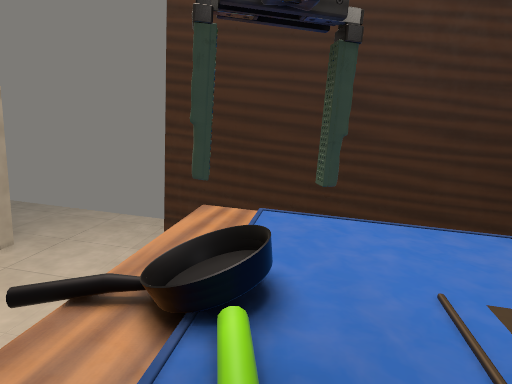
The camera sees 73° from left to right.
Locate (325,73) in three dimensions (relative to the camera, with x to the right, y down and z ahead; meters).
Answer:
(0.261, -0.445, 1.306)

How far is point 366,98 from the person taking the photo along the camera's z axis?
1298 millimetres

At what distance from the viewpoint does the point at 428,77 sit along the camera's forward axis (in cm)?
124.7

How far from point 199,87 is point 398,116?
1.227 m

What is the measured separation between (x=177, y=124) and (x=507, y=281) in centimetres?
125.4

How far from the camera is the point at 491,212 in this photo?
1.298m

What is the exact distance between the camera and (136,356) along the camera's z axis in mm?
294

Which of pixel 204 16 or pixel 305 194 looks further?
pixel 305 194

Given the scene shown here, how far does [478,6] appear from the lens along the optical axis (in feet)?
3.863

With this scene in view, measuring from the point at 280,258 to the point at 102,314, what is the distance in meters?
0.233

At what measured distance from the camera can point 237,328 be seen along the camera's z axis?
10.74 inches

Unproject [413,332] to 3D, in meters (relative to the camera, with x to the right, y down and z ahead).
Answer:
(0.150, 0.134, 0.331)

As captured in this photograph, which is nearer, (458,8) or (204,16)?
(204,16)

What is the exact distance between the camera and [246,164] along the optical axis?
4.692 feet

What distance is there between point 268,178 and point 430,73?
0.704 metres

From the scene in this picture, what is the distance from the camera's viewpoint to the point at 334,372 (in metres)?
0.271

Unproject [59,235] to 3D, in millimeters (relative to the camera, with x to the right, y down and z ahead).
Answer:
(-1433, 317, 2538)

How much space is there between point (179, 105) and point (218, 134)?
7.91 inches

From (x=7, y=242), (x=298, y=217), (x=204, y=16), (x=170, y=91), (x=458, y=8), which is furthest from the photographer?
(x=7, y=242)

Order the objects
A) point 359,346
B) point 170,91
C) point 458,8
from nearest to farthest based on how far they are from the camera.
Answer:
point 359,346
point 458,8
point 170,91

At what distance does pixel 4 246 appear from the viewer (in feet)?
7.401

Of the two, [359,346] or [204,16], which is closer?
[204,16]

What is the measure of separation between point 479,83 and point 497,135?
7.74 inches
